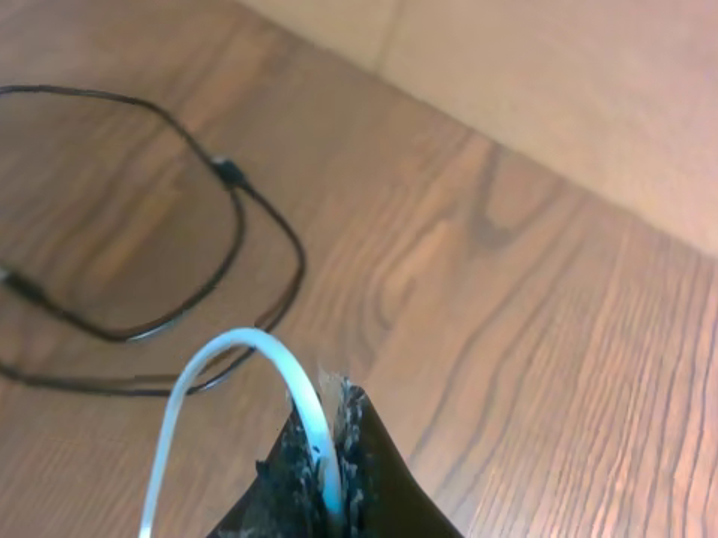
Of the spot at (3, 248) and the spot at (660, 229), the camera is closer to the spot at (3, 248).
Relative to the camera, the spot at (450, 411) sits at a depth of 32.3cm.
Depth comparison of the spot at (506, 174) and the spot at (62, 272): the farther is the spot at (506, 174).
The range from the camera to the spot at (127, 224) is 33.0cm.
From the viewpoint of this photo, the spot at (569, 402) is 34.0cm away.
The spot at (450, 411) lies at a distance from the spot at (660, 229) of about 23.5cm.
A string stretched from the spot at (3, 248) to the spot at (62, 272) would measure 4.4cm.
